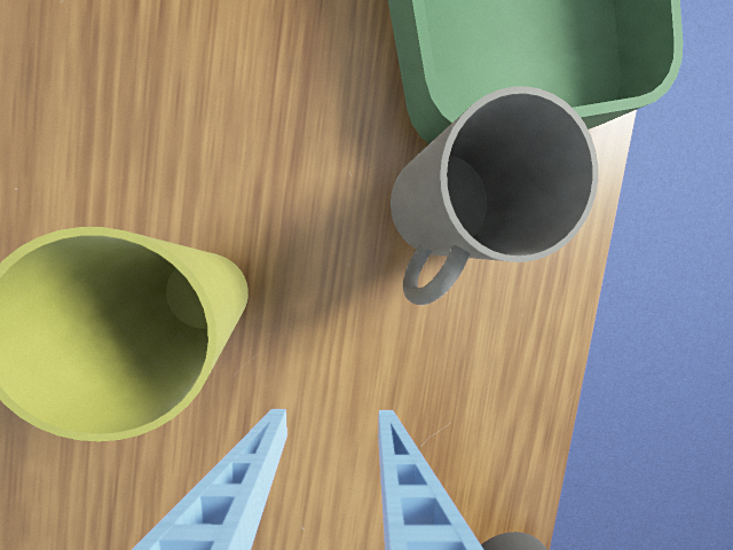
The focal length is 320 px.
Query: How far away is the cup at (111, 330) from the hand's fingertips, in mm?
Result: 134
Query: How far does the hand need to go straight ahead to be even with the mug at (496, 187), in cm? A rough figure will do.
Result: 13
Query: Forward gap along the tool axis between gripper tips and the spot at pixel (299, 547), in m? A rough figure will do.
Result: 0.10
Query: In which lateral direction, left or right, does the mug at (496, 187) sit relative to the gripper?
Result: right
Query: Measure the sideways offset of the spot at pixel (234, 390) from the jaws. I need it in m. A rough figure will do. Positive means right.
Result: -0.08
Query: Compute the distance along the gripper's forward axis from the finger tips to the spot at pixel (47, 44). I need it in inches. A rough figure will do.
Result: 5
